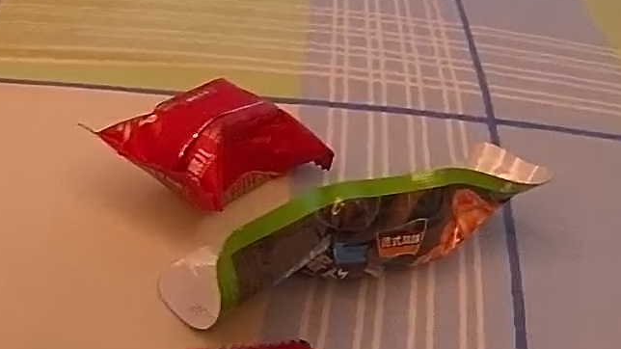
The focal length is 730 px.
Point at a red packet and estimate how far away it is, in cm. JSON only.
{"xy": [213, 149], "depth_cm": 20.5}
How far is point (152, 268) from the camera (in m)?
0.210
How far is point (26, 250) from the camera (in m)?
0.214
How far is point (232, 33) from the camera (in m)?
0.307
